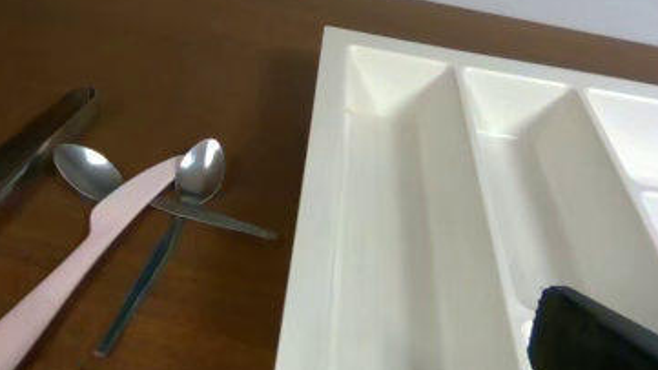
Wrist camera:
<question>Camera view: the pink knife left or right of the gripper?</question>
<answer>Left</answer>
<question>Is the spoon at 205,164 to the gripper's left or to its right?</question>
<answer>Left</answer>
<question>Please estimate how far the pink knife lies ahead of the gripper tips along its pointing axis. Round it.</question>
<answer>11 cm</answer>
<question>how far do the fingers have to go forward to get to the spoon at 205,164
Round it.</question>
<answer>21 cm</answer>
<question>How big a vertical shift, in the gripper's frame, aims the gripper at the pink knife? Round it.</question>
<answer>13 cm down</answer>
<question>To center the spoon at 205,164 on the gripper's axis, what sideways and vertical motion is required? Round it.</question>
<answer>3 cm left, 10 cm down</answer>
